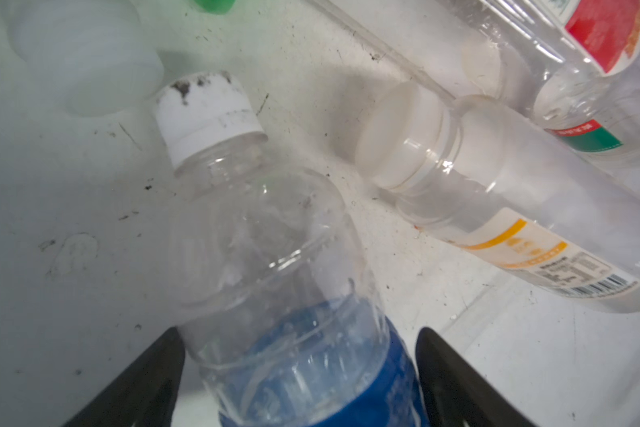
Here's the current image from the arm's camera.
Query: In image terms, which way, left or right, should the gripper shift to go from the blue label @ [386, 410] over to the white cap @ [206, 114]?
Result: left
Query: Would shifting the blue label @ [386, 410] to the right, in the camera's view, reduce its clearance from the white cap @ [206, 114]?
Result: no
Query: If this picture were rotated 90 degrees counterclockwise, which of the white cap @ [206, 114] or the blue label @ [386, 410] would be further left?
Result: the white cap
